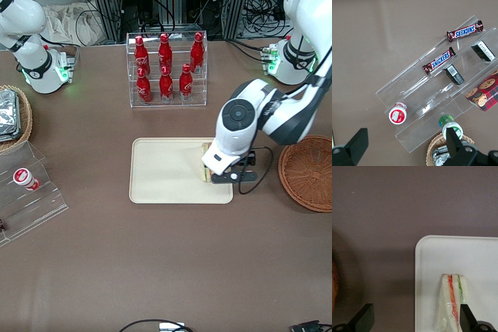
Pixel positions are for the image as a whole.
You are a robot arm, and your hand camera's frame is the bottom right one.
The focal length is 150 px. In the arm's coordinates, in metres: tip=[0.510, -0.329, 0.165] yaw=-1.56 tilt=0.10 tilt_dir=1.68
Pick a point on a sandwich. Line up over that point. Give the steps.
Sandwich: pixel (452, 311)
Spot straight below the gripper: (430, 269)
Error right in the picture ≈ 0.045 m
Error up in the picture ≈ -0.065 m
Picture right, in the arm's axes = (cos(yaw), sin(yaw)) = (cos(-1.56), sin(-1.56)) = (0.011, -1.000)
Picture up, in the arm's axes = (-sin(yaw), cos(yaw)) = (1.000, 0.011)
Move = error right * picture right + error up * picture up = 0.045 * (0.011, -1.000) + (-0.065) * (1.000, 0.011) = (-0.065, -0.046) m
New position = tip + move = (0.510, -0.329) + (-0.065, -0.046) = (0.445, -0.375) m
Distance to move = sqrt((-0.065)^2 + (-0.046)^2) = 0.080 m
Lined up already (within 0.02 m)? 0.080 >= 0.02, so no
